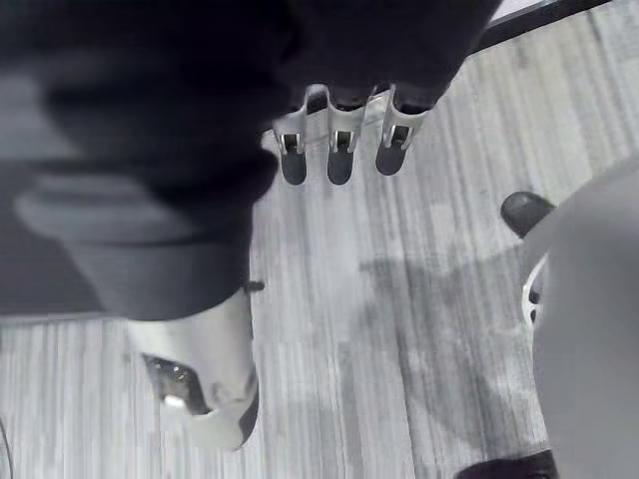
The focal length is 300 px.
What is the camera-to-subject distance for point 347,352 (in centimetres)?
65.2

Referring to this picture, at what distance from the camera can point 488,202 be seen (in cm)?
59.0

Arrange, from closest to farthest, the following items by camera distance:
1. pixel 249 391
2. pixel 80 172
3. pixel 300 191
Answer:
1. pixel 80 172
2. pixel 249 391
3. pixel 300 191

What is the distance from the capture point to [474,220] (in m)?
0.594

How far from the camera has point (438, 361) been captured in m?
0.576

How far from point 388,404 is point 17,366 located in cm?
148.8

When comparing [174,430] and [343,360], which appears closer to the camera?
[343,360]

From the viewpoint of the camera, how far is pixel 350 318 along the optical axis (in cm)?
66.3

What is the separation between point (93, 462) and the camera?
2.997 feet

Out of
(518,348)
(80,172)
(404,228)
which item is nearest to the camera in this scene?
(80,172)

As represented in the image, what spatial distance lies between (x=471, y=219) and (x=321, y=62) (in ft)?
2.061

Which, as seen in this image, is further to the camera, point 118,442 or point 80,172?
point 118,442

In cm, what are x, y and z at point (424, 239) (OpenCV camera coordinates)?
(23.9, -2.5, 62.7)

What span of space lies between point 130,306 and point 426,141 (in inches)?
28.54

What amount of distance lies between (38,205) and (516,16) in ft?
2.375

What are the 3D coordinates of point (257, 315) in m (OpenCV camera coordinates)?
(-0.137, 0.168, 0.773)

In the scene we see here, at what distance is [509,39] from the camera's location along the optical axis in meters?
0.576

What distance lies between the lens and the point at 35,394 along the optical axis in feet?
3.646

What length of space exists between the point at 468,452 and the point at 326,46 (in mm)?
679

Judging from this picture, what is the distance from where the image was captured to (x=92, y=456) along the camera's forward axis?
92.2 cm

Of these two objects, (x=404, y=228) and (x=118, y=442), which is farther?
(x=118, y=442)

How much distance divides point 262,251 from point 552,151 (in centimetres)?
66.4

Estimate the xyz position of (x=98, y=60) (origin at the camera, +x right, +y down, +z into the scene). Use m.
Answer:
(-0.026, -0.023, 0.037)
